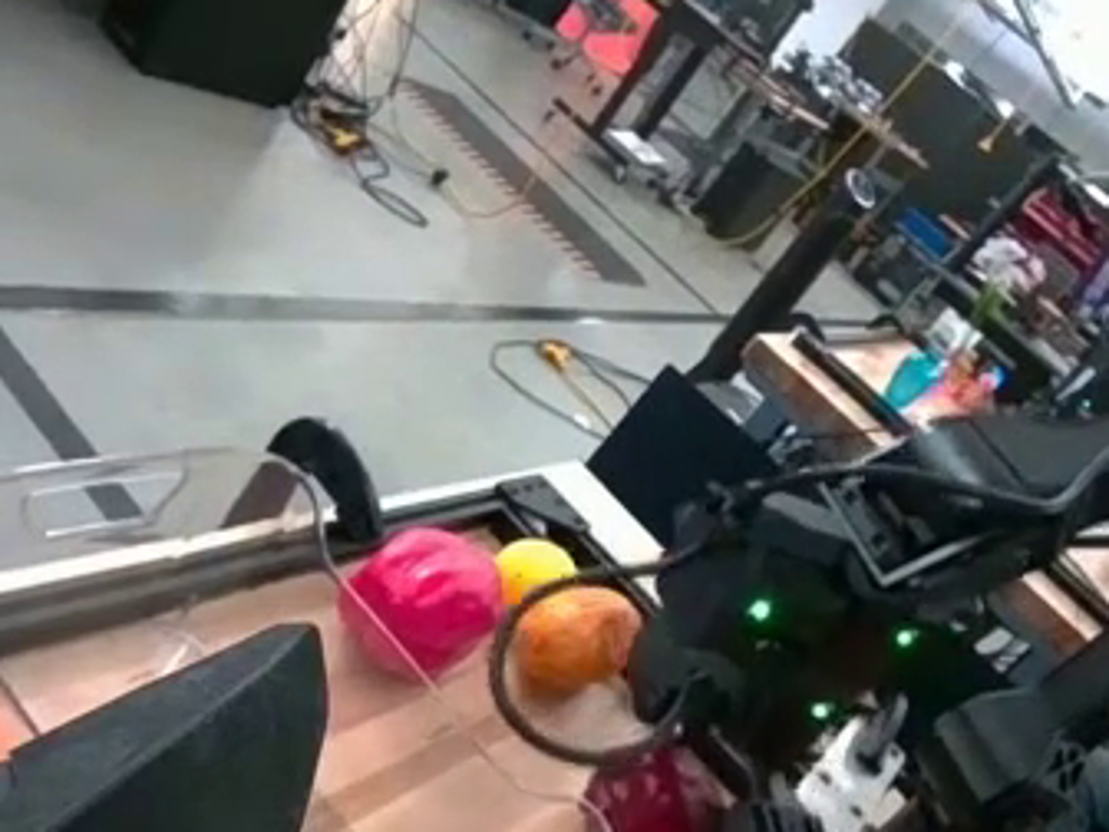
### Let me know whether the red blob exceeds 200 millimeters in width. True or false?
False.

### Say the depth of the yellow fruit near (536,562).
Roughly 695 millimeters.

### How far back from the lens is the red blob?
Roughly 579 millimeters.

